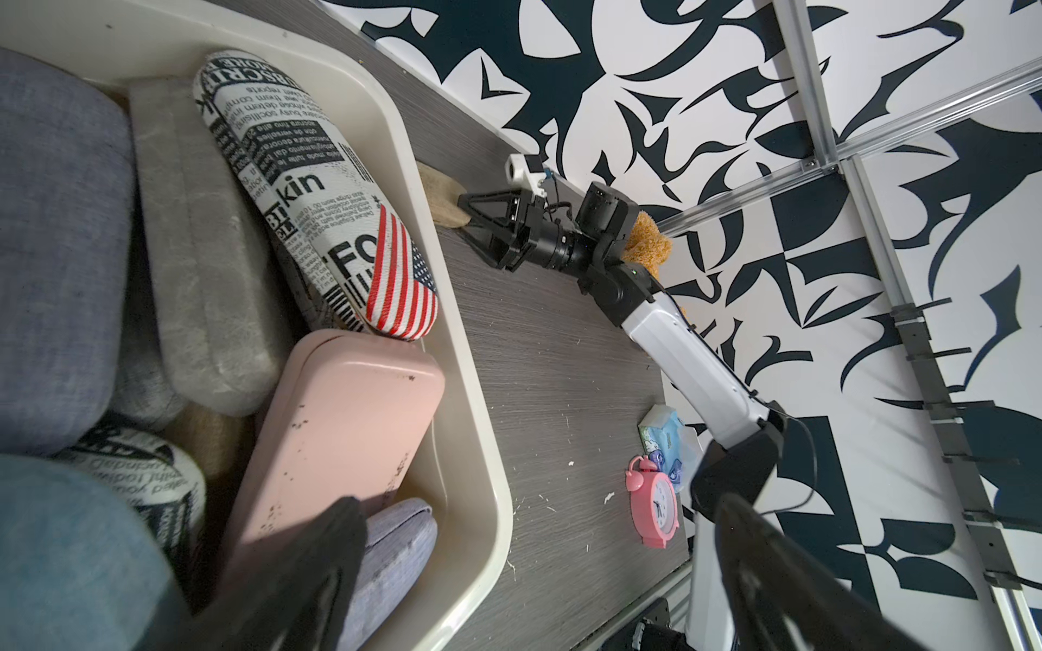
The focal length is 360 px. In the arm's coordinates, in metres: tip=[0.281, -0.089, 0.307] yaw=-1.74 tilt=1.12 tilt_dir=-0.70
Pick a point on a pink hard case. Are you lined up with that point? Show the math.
Pink hard case: pixel (337, 429)
Spot straight below the gripper: (255, 498)
Gap right in the picture ≈ -0.014 m, ignoring height (the point only appears right of the landing spot because of the viewpoint)
Gap up in the picture ≈ 0.029 m
Picture right, in the arm's axes = (cos(yaw), sin(yaw)) = (cos(-1.74), sin(-1.74)) = (-0.168, -0.986)
Picture up, in the arm's axes = (-sin(yaw), cos(yaw)) = (0.986, -0.168)
Move = gap right × picture right + gap up × picture up = -0.014 × (-0.168, -0.986) + 0.029 × (0.986, -0.168) = (0.031, 0.009) m
Goal = tip + move = (0.281, -0.089) + (0.031, 0.009) = (0.312, -0.080) m
Distance to move = √(0.031² + 0.009²) = 0.032 m
Lined up (within 0.02 m)? 0.032 ≥ 0.02, so no
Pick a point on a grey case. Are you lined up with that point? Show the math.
Grey case: pixel (207, 269)
Spot straight below the gripper: (255, 498)
Gap right in the picture ≈ -0.076 m
Gap up in the picture ≈ 0.087 m
Picture right, in the arm's axes = (cos(yaw), sin(yaw)) = (cos(-1.74), sin(-1.74)) = (-0.168, -0.986)
Picture up, in the arm's axes = (-sin(yaw), cos(yaw)) = (0.986, -0.168)
Move = gap right × picture right + gap up × picture up = -0.076 × (-0.168, -0.986) + 0.087 × (0.986, -0.168) = (0.099, 0.060) m
Goal = tip + move = (0.281, -0.089) + (0.099, 0.060) = (0.380, -0.029) m
Distance to move = √(0.099² + 0.060²) = 0.116 m
Lined up (within 0.02 m)? 0.116 ≥ 0.02, so no
